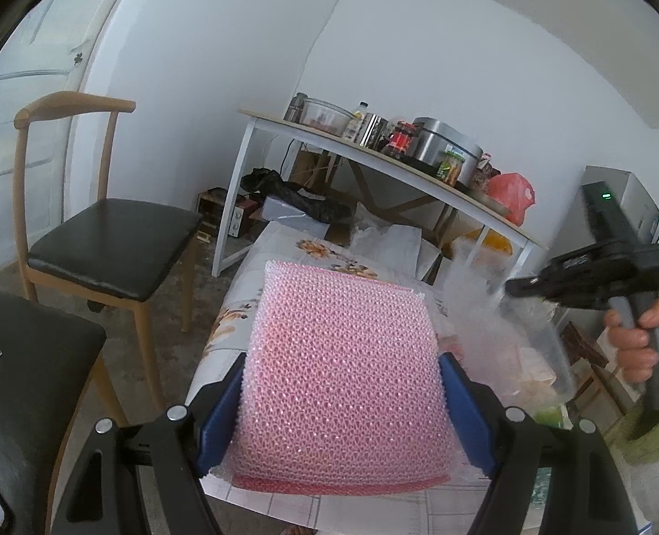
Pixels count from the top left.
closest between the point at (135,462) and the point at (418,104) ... point at (135,462)
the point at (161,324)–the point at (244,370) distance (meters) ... 1.0
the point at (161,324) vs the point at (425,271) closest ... point at (161,324)
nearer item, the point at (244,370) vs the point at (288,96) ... point at (244,370)
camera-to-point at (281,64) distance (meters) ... 1.6
